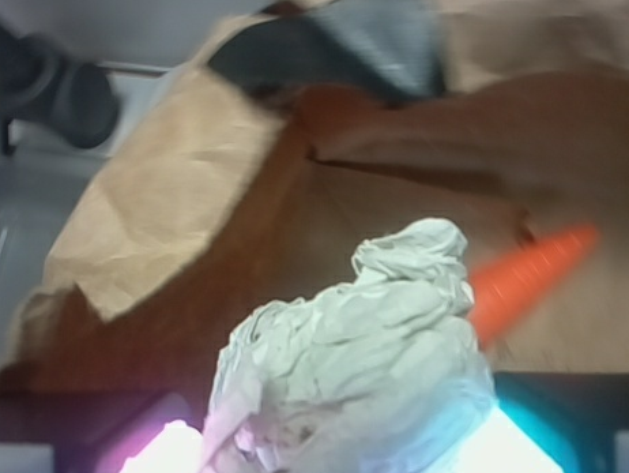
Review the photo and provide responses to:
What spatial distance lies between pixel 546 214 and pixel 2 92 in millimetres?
258

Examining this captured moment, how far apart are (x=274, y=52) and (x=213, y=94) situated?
0.013 metres

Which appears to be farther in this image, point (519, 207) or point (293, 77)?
point (519, 207)

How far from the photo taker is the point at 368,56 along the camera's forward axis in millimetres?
80

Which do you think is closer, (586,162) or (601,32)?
(601,32)

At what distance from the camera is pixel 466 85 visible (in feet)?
0.279

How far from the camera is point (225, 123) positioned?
0.261 feet

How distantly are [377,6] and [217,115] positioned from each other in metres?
0.034

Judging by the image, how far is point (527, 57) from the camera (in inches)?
3.38

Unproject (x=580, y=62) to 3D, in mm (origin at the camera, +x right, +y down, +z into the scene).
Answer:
(53, -35, 88)

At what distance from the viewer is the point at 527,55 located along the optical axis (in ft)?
0.281

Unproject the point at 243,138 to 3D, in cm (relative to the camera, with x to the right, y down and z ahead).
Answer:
(-1.2, -1.7, 7.8)

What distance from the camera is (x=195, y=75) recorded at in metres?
0.082

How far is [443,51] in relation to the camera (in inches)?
3.22

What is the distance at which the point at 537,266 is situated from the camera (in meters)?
0.160
